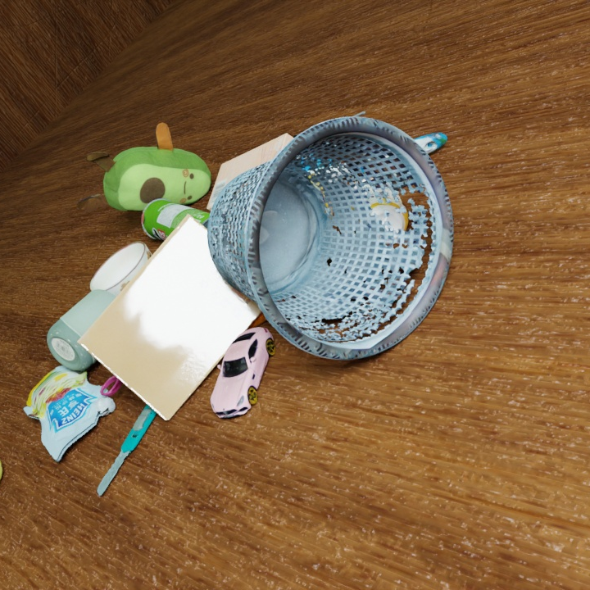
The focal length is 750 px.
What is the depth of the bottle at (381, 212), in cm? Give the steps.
Endpoints: (386, 184), (387, 231)
Physical span ≈ 5.6 cm
Span in the image = √((387 − 386)² + (231 − 184)²) = 47 px
Depth = focal length × physical span / span in the image = 750 × 5.6 / 47 = 89.4 cm
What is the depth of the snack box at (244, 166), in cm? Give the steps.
Endpoints: (206, 206), (293, 137)
Physical span ≈ 16.2 cm
Span in the image = √((293 − 206)² + (206 − 137)²) = 111 px
Depth = focal length × physical span / span in the image = 750 × 16.2 / 111 = 109.5 cm
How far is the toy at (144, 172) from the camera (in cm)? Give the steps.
Endpoints: (78, 203), (210, 186)
Physical span ≈ 23.2 cm
Span in the image = √((210 − 78)² + (203 − 186)²) = 133 px
Depth = focal length × physical span / span in the image = 750 × 23.2 / 133 = 130.8 cm
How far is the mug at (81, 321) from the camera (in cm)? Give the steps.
Endpoints: (96, 289), (71, 370)
Physical span ≈ 12.3 cm
Span in the image = √((96 − 71)² + (370 − 289)²) = 85 px
Depth = focal length × physical span / span in the image = 750 × 12.3 / 85 = 108.5 cm
